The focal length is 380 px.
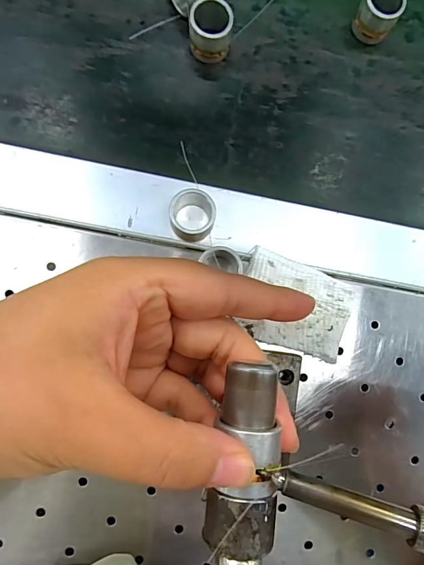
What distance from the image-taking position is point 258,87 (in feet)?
0.817

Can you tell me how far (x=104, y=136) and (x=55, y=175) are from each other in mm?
39

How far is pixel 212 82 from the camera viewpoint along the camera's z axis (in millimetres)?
248

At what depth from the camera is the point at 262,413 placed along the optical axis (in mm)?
132

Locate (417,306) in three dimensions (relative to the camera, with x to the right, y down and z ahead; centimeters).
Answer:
(12.9, 1.6, 23.4)

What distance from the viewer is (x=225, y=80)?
24.9cm

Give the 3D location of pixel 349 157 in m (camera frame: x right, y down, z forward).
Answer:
(0.088, -0.079, 0.245)

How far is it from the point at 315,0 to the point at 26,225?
23.4 centimetres

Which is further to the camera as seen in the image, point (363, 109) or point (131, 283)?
point (363, 109)

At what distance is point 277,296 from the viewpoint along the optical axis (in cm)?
15.6

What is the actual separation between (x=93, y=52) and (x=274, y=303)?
0.199 m

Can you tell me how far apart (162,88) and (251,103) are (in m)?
0.057

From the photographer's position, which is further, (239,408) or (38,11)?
(38,11)

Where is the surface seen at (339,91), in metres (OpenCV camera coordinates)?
(0.082, -0.122, 0.250)

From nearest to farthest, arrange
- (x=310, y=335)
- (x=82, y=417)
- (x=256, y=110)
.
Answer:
(x=82, y=417), (x=310, y=335), (x=256, y=110)

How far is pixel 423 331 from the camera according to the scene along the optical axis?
235 millimetres

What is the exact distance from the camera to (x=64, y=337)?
0.116 m

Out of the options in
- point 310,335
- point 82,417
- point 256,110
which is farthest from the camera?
point 256,110

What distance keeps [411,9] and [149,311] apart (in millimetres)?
279

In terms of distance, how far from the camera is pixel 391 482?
0.224 m

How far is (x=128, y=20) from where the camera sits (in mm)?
247

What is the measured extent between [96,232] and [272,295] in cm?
12.4

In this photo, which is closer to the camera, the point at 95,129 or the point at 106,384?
the point at 106,384
